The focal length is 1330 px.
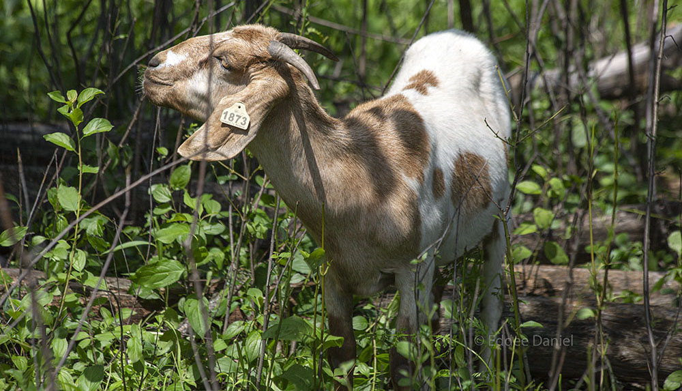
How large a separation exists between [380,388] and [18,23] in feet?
26.0

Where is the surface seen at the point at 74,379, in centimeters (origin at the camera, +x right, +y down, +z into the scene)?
(-108, 75, 543)

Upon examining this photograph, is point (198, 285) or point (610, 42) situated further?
point (610, 42)

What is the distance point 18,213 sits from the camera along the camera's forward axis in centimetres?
739

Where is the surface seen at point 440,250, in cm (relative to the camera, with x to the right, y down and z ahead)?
(45, 25, 600)

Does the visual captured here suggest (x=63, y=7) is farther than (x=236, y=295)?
Yes

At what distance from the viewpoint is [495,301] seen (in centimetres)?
665

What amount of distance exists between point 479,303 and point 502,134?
2.93 ft

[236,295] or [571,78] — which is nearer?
[236,295]

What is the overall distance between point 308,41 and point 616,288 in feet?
10.3

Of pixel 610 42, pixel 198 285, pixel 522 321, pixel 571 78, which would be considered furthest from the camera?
pixel 610 42

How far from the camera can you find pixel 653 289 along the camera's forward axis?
707 cm

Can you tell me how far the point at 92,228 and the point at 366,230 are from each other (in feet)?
4.83

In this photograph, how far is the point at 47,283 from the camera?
17.9ft

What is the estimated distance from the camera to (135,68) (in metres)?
7.77

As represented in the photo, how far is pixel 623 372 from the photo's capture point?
6.16 meters

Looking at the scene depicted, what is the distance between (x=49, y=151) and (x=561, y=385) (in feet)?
12.8

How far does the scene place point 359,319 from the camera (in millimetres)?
6289

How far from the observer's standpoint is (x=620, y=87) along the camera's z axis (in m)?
11.6

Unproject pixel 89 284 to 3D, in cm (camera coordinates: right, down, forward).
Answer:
(-109, 38, 577)

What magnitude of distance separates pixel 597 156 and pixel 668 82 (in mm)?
1075

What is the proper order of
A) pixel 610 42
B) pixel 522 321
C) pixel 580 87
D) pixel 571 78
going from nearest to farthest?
1. pixel 522 321
2. pixel 580 87
3. pixel 571 78
4. pixel 610 42

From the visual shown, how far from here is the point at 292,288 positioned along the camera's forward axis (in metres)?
5.97
